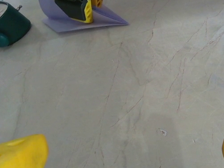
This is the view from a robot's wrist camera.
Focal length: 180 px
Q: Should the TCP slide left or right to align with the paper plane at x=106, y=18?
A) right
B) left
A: B) left
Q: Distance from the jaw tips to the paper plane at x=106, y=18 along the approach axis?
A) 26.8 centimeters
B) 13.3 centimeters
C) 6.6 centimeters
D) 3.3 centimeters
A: A) 26.8 centimeters
